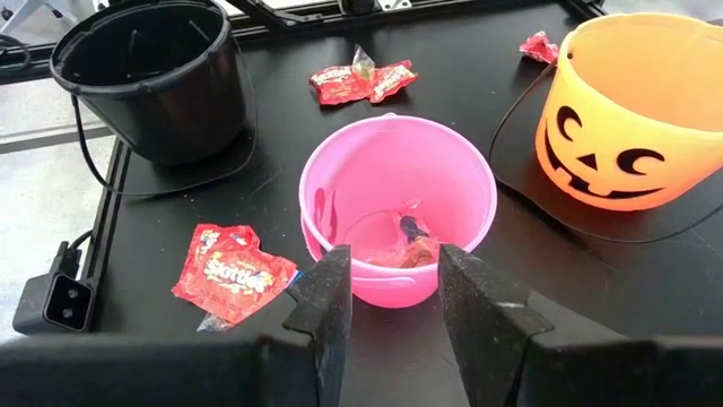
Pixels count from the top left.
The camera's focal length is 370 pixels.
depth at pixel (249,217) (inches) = 15.8
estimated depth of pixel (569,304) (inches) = 13.0
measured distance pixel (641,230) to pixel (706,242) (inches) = 2.3
